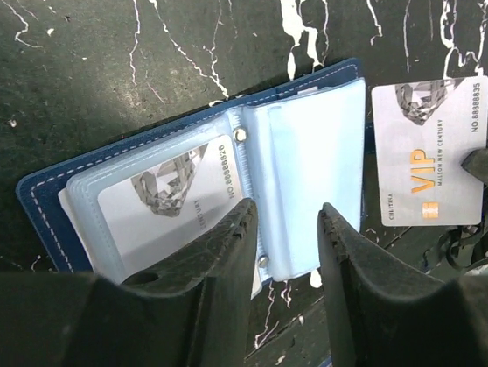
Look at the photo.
Q: From the camera's view, which side of the wallet should you push, left or right, to slide it toward the pale credit card at (430, 113)?
A: Left.
Q: To slide the wallet toward the pale credit card at (430, 113), which way do I push it, left or right, from the camera's view?
A: Right.
